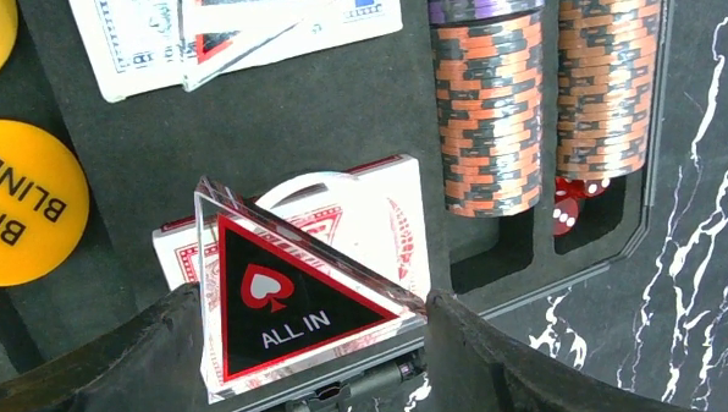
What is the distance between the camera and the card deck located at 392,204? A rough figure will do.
18 centimeters

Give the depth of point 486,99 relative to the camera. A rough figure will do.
18 centimeters

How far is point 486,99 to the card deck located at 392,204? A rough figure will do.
5 centimeters

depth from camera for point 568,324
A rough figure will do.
34 centimeters

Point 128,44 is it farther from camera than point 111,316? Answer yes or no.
No

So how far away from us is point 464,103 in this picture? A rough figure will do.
18 centimeters

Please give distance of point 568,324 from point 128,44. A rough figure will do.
30 centimeters

